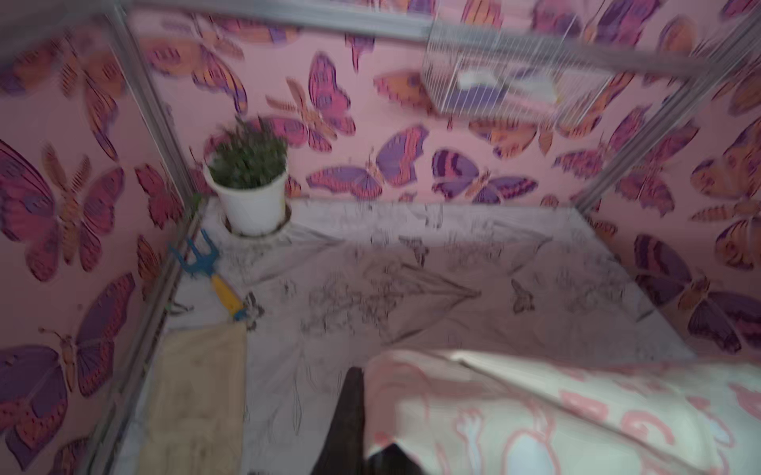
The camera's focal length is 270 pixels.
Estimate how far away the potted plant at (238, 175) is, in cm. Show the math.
True size ~ 15.7 cm
Edges: (204, 174), (286, 178)
Apparent size = sqrt((286 - 204)**2 + (178 - 174)**2) = 82 px
Distance from the camera = focal length * true size / apparent size = 270 * 15.7 / 82 = 51.7 cm
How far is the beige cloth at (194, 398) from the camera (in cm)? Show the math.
True size ~ 13.5 cm
Edges: (150, 396), (243, 402)
Apparent size = sqrt((243 - 150)**2 + (402 - 396)**2) = 93 px
Distance from the camera = focal length * true size / apparent size = 270 * 13.5 / 93 = 39.2 cm
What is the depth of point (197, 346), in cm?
45.7
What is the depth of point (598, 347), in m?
0.563
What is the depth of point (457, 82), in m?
0.446
